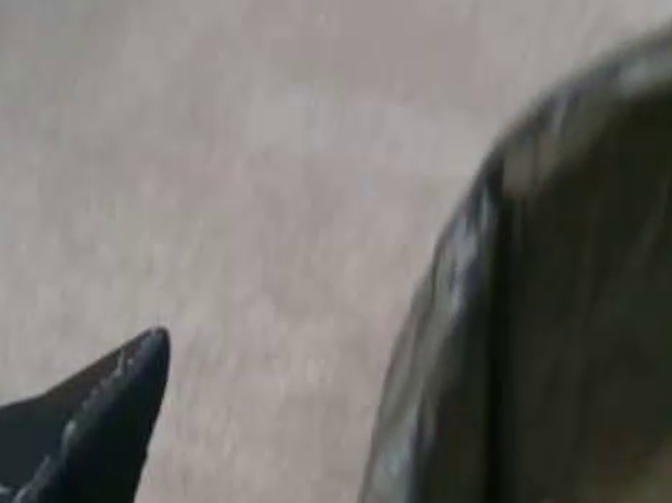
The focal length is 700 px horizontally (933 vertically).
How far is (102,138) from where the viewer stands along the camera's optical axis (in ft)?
1.64

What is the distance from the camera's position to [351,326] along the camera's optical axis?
1.366ft

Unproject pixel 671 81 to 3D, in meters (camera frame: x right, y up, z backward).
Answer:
(0.079, 0.030, -0.165)

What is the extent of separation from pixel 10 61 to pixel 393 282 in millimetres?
316

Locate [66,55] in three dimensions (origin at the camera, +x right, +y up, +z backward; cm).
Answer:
(-19.5, 10.6, -54.3)

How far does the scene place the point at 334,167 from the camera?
476 mm

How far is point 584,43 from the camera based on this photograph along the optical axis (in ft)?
1.70

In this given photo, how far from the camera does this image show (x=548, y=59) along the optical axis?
0.51 metres

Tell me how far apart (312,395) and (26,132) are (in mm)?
257

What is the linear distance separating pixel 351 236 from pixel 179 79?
165 mm

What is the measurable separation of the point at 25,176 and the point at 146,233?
9.5 cm

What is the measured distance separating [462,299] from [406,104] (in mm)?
367

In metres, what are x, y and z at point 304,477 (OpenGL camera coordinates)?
(-0.016, -0.091, -0.370)

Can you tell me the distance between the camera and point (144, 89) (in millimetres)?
520

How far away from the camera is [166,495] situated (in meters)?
0.37

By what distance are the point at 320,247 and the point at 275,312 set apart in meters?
0.04

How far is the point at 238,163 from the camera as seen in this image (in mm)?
482

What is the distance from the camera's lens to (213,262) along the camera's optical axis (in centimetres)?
44.3
